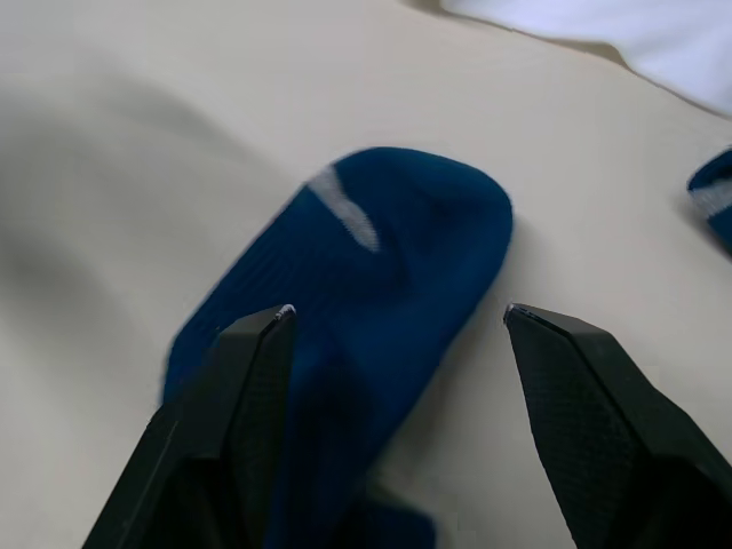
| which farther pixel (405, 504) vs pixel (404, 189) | pixel (404, 189) |
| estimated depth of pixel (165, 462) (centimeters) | 5.9 |
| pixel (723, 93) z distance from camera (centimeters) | 14.3 |
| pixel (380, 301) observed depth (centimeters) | 12.3 |
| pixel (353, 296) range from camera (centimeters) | 12.6 |
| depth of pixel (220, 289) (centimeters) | 13.7 |
